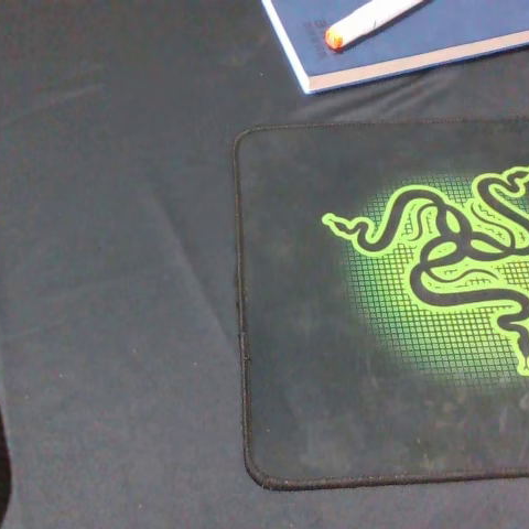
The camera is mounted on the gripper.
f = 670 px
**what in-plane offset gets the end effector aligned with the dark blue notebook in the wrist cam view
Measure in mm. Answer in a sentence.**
That's 136mm to the right and 41mm up.

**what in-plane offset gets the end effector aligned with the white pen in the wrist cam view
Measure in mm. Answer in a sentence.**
That's 79mm to the right and 47mm up.

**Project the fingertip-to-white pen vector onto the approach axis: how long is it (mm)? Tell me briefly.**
Still 415mm.

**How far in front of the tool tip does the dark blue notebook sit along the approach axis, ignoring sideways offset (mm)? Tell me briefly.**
424mm ahead.

